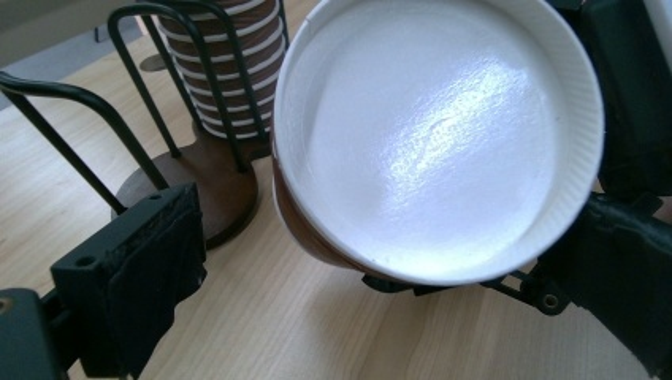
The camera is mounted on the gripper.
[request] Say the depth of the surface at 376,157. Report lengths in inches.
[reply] 3.8 inches.
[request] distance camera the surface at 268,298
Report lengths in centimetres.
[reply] 21.2 centimetres.
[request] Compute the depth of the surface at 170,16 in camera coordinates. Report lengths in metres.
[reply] 0.197 metres.
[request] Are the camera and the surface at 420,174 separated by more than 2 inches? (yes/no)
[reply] Yes.
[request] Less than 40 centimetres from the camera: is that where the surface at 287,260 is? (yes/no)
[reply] Yes.
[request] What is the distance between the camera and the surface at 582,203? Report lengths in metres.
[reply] 0.074 metres.
